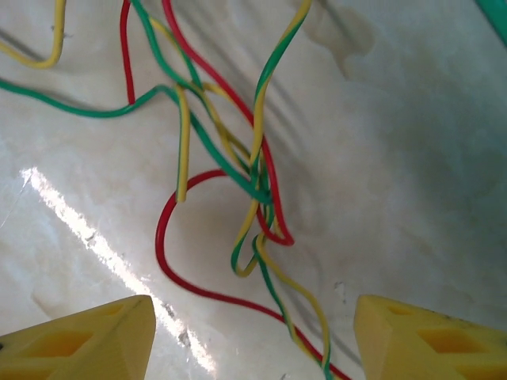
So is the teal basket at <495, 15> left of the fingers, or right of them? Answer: right
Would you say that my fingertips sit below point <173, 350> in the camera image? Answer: no
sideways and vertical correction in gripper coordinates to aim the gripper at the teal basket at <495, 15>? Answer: right: 4.7 inches and up: 3.3 inches
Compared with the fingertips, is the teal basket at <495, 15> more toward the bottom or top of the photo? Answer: top
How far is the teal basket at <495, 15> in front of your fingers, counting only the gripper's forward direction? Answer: 4.2 inches
